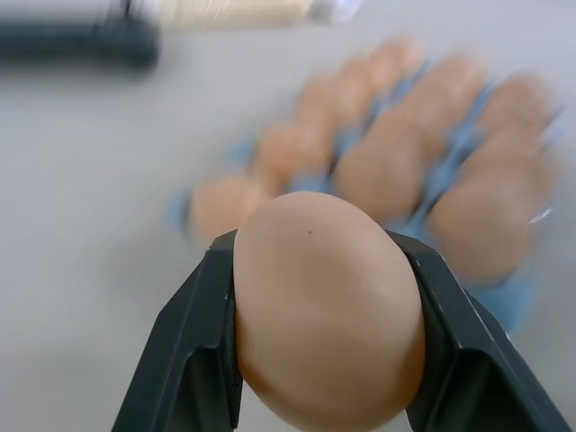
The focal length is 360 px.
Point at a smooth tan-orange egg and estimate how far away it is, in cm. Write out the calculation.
Position in the image: (330, 326)
Edge pixels: (236, 316), (421, 308)
Size in pixels = sqrt((421 - 236)^2 + (316 - 308)^2) = 185 px
Physical size ≈ 3.3 cm
Depth = focal length * physical size / size in pixels = 360 * 3.3 / 185 = 6.4 cm
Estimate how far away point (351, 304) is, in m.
0.060
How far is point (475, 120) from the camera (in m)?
0.207
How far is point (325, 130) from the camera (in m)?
0.192
